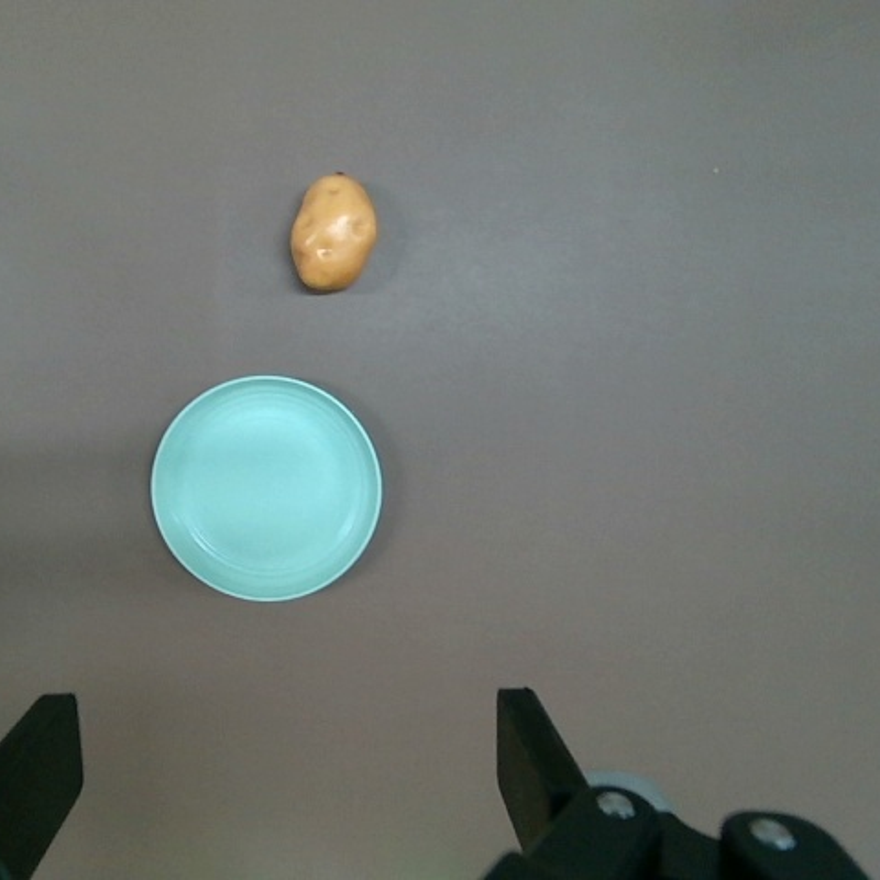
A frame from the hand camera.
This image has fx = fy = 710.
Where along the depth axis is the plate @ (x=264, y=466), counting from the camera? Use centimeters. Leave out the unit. 62.1
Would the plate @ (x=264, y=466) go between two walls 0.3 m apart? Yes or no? yes
